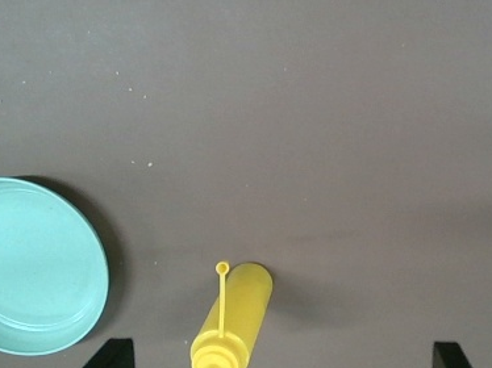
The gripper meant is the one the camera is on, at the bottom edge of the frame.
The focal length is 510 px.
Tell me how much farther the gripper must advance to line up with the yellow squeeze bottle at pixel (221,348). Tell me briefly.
0.088 metres in the pointing direction.
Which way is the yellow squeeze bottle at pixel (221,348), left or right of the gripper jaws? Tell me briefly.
That's left.
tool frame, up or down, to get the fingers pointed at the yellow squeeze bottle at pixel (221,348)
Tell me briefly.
Move down.
